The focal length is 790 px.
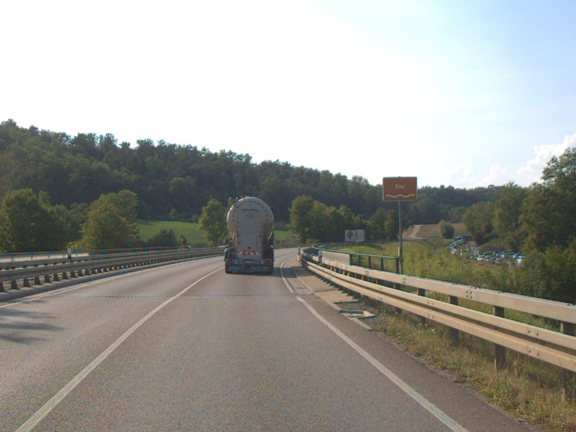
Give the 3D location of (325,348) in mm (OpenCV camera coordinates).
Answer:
(535, 1827, 11419)

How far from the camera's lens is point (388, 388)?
27.6ft

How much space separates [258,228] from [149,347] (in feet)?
94.2

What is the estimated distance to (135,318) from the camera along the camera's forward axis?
15.2m

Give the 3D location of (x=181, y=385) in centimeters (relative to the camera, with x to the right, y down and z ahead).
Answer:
(-113, 171, 832)

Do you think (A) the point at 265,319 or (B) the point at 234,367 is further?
(A) the point at 265,319

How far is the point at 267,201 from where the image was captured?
40.4 m

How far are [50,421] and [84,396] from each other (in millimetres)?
1106

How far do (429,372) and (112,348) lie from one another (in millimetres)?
4416

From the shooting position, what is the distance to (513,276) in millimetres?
49643

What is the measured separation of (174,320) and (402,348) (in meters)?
5.05

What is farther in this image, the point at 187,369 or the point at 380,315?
the point at 380,315

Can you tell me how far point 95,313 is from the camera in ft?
53.7

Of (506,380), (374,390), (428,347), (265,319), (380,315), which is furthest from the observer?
(265,319)

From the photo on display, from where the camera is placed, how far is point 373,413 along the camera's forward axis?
7.22 meters

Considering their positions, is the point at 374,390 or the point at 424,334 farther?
the point at 424,334

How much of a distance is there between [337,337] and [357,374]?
364cm

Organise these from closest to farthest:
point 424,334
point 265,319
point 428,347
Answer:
point 428,347, point 424,334, point 265,319

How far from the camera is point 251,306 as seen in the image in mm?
18780

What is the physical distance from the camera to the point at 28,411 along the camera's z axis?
6802 mm

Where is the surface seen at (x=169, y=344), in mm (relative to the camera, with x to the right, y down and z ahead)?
(-1761, 1816, 11641)

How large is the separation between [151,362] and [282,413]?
3.24 m

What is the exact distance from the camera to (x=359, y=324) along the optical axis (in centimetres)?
1521
